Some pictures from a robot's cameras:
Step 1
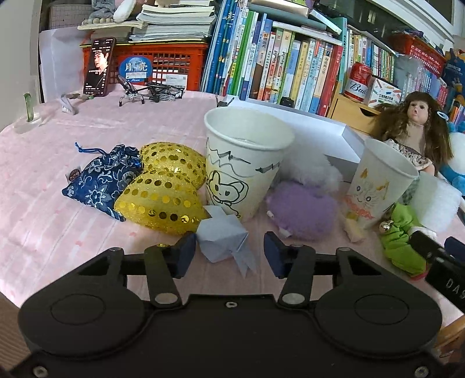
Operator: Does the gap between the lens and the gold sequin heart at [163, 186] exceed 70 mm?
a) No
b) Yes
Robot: b
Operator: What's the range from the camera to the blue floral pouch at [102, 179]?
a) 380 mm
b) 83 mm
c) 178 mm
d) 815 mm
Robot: c
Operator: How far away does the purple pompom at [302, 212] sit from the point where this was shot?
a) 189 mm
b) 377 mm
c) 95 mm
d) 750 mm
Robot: a
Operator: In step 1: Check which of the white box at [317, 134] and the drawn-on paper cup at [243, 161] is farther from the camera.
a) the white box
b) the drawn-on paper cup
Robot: a
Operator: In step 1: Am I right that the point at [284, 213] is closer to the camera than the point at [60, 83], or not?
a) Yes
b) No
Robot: a
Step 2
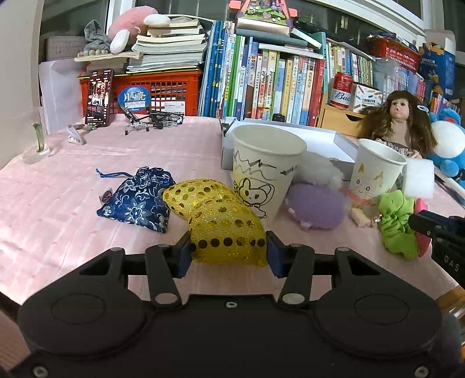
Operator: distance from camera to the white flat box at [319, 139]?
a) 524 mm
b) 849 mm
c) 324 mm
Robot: a
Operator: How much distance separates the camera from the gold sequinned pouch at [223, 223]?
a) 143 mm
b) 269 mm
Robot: a
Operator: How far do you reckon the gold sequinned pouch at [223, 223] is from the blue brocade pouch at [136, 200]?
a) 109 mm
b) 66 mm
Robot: a
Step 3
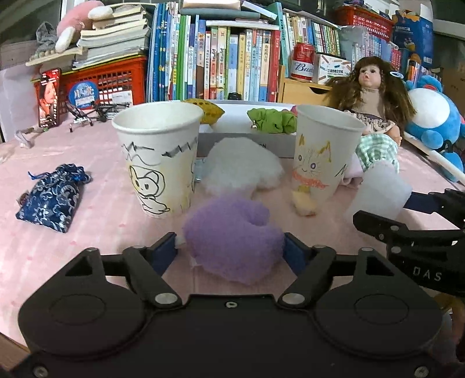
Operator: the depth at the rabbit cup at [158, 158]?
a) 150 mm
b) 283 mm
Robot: a
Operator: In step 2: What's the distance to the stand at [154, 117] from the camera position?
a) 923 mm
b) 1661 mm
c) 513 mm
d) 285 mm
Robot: c
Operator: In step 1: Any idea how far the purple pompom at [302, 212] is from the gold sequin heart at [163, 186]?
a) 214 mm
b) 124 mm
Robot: b
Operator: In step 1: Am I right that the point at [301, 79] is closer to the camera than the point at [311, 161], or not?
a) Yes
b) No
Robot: b
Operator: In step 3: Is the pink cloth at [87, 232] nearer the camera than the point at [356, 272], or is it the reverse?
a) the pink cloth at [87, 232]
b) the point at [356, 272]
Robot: b
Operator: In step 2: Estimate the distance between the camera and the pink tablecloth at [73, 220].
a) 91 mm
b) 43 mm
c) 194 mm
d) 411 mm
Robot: c
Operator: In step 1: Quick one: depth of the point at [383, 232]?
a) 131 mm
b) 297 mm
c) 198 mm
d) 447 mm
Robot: c
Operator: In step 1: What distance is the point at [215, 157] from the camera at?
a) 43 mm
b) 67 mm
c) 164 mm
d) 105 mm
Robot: c
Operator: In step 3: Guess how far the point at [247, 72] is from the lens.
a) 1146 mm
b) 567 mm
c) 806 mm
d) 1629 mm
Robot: b
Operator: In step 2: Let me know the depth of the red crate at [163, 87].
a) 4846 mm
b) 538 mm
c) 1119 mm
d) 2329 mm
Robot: b
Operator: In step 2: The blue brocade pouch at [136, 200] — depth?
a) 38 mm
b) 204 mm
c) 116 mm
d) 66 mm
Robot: b
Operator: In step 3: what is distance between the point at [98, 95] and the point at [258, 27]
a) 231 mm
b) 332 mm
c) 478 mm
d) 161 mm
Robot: c
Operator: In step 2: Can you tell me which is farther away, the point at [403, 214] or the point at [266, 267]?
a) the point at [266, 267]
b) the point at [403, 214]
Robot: b
